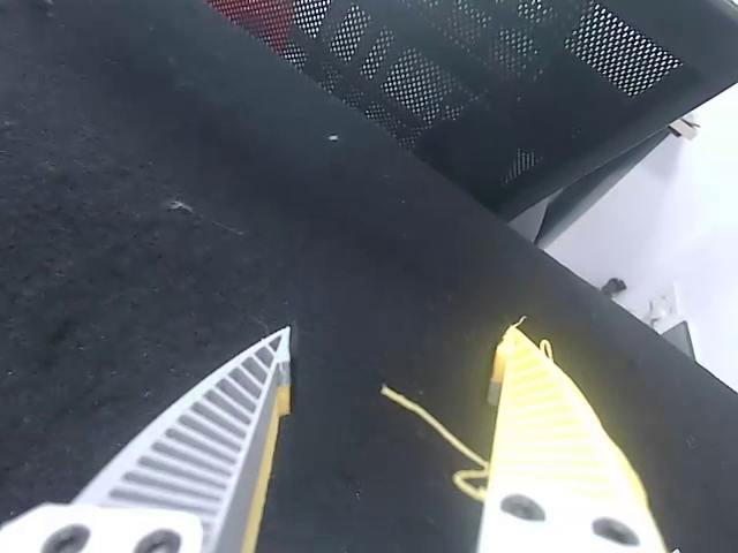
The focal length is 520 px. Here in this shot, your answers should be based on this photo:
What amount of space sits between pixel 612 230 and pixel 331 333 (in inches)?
67.07

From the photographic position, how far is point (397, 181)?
37.6cm

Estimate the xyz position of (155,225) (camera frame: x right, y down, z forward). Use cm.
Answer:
(-9.2, -2.0, 24.4)

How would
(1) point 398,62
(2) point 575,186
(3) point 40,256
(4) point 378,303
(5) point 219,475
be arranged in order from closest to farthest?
(5) point 219,475 → (3) point 40,256 → (4) point 378,303 → (1) point 398,62 → (2) point 575,186

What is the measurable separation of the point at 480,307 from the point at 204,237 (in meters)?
0.174

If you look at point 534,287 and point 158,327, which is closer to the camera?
point 158,327

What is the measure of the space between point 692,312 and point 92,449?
1711 mm

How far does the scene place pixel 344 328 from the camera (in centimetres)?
26.4

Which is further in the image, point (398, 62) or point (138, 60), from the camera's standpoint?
point (398, 62)

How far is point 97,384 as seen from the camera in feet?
0.619

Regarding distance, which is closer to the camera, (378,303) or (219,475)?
(219,475)

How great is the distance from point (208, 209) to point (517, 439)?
8.28 inches

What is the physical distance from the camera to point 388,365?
0.263 m

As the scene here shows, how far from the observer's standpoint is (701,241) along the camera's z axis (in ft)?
5.267

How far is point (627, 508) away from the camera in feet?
0.250

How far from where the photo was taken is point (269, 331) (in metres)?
0.241

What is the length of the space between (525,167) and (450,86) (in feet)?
0.298

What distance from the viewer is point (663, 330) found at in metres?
1.581

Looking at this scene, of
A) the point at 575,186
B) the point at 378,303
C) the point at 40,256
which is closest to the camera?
the point at 40,256

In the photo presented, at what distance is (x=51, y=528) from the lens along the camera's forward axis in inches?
2.64

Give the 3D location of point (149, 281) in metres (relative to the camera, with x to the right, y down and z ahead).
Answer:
(-0.088, 0.006, 0.225)

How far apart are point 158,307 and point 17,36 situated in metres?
0.177

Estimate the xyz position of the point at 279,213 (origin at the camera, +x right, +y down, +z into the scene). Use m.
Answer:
(-0.042, -0.031, 0.292)
